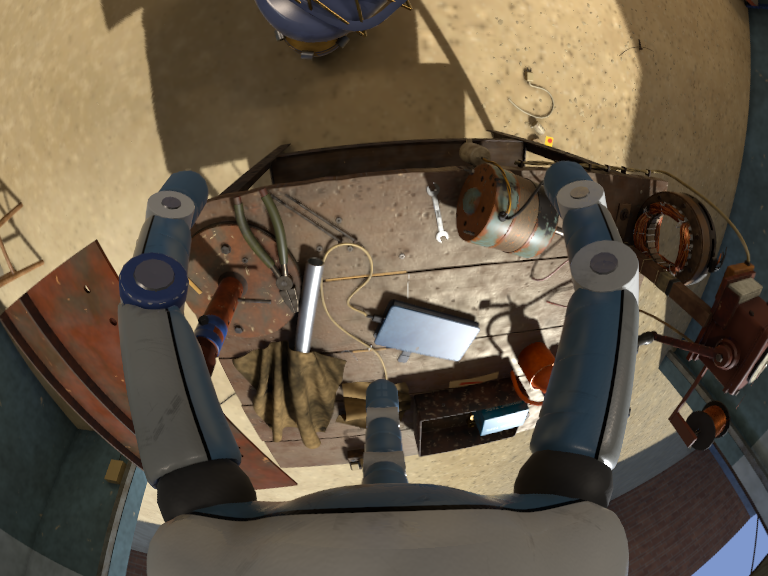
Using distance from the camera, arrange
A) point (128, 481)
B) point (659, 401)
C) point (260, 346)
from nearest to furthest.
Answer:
point (260, 346) < point (128, 481) < point (659, 401)

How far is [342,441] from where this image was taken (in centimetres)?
71.9

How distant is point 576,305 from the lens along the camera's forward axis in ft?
0.215

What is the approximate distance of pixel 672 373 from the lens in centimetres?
189.9

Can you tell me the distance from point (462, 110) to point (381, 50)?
0.334 meters

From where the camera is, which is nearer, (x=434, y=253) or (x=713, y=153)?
(x=434, y=253)

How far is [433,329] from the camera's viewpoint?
540 millimetres

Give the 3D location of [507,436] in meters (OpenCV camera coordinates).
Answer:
(0.290, 0.349, 0.692)

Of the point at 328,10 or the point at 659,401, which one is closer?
the point at 328,10

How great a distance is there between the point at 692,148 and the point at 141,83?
2.461 m

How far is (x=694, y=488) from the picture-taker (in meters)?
4.135

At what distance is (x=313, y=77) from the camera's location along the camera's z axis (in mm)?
876

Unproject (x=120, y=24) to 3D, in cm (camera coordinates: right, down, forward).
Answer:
(-90.6, -90.6, 62.0)

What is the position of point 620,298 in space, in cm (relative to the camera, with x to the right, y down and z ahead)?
(5.1, 0.2, 5.9)

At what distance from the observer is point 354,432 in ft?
2.307

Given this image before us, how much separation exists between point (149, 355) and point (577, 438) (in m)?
0.079

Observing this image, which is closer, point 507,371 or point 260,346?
point 260,346

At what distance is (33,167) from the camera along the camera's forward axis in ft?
2.554

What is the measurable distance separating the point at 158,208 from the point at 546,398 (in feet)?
0.369

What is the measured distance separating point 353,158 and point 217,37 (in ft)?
2.095

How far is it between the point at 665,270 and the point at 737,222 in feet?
7.040

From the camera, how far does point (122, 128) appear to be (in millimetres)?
828

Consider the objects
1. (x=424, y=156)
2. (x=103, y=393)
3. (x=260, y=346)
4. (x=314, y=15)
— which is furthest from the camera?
(x=424, y=156)
